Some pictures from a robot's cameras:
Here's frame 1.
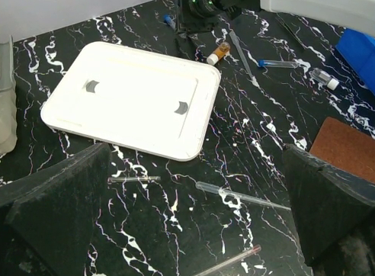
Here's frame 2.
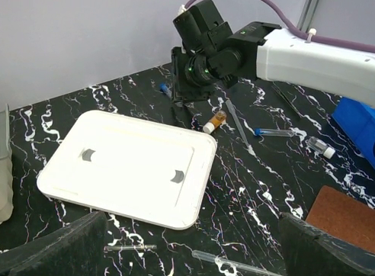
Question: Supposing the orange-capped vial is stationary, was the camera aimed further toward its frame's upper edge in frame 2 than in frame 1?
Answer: Yes.

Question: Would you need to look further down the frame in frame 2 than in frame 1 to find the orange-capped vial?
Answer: Yes.

